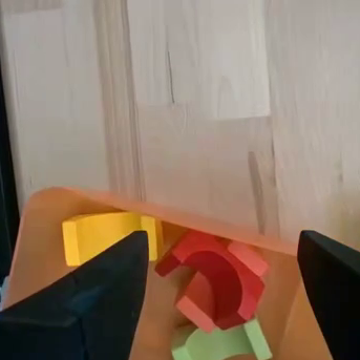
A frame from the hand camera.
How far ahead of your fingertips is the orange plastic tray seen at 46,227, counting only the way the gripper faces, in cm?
8.7
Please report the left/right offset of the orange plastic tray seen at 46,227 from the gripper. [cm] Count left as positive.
10.0
